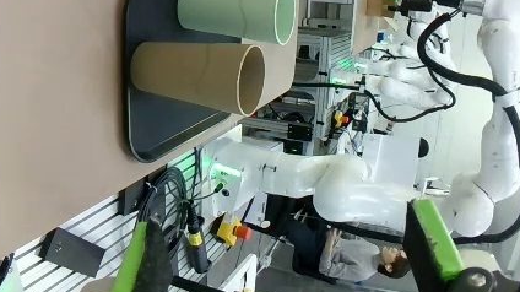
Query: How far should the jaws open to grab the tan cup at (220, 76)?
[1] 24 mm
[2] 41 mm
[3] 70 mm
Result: 3
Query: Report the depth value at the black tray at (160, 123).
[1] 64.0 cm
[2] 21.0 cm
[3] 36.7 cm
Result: 1
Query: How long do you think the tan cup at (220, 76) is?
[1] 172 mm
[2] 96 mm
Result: 1
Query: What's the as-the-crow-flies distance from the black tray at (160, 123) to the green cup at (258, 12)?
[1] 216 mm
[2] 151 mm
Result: 1
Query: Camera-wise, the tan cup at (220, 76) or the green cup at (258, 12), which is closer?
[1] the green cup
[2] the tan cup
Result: 2
